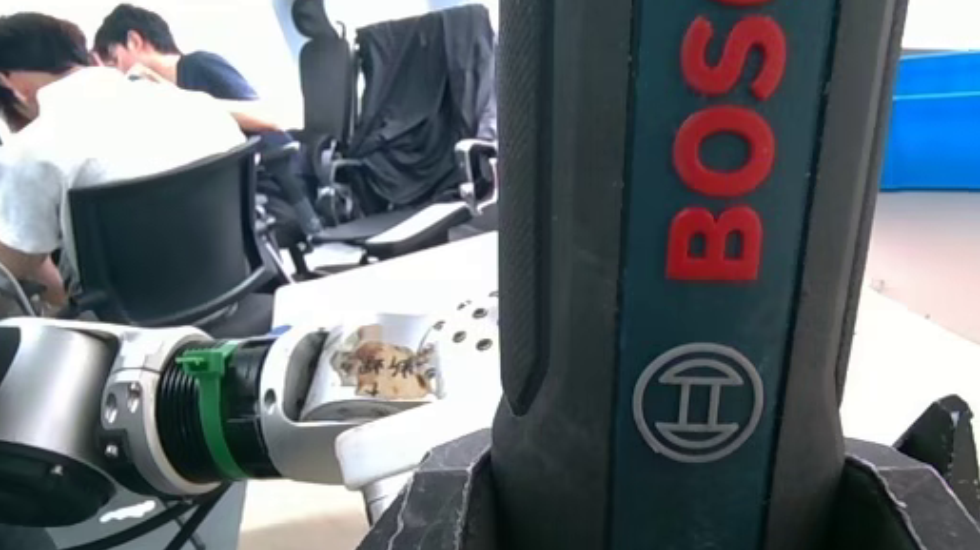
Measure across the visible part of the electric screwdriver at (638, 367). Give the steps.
True span ≈ 3.1 cm
Edges: (503, 365), (841, 371)
Span in the image = √((841 − 503)² + (371 − 365)²) = 338 px
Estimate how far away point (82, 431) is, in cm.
27.3
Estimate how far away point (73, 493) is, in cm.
27.4
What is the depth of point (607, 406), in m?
0.065
